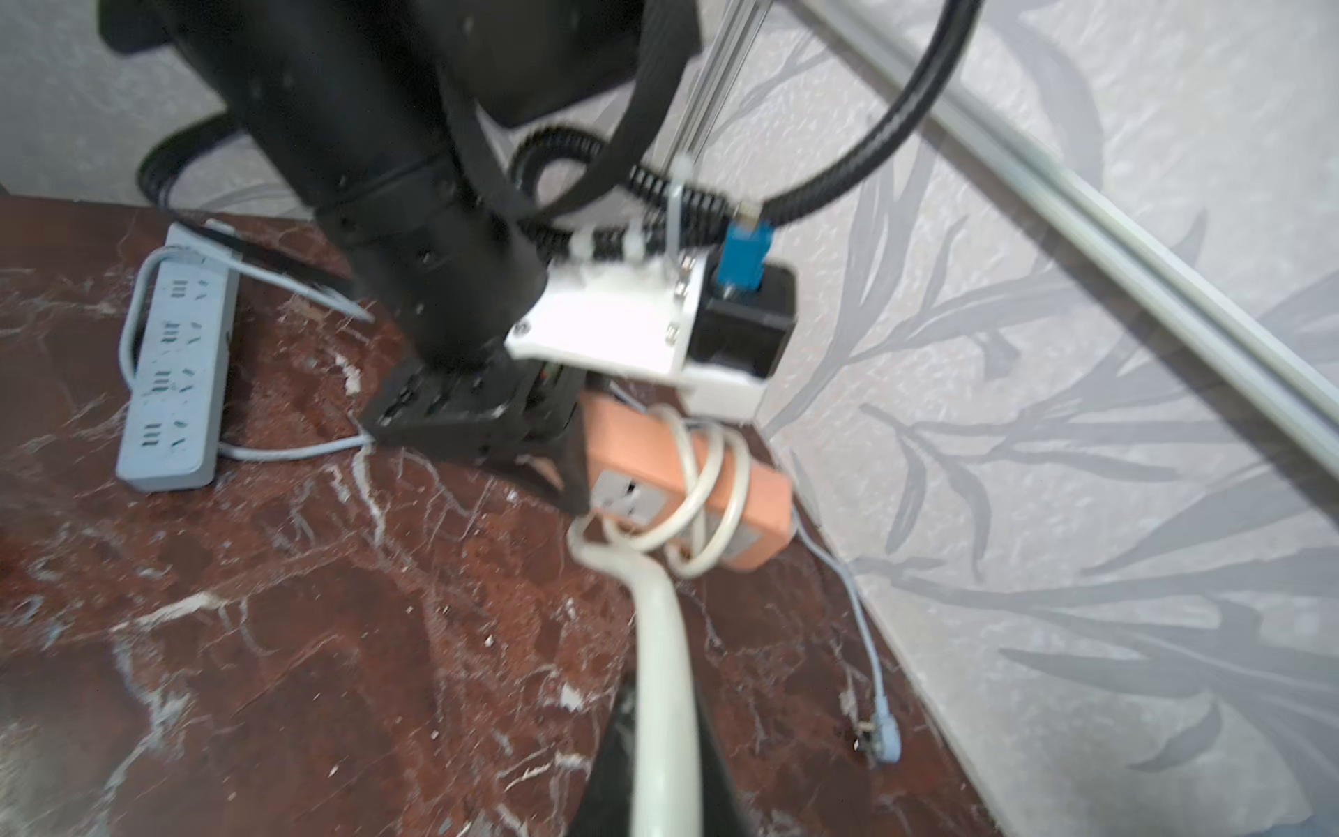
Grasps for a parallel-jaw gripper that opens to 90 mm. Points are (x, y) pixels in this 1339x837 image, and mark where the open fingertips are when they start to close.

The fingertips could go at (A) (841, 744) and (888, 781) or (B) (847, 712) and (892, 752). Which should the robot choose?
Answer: B

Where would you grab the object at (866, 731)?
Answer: [[842, 700], [898, 784]]

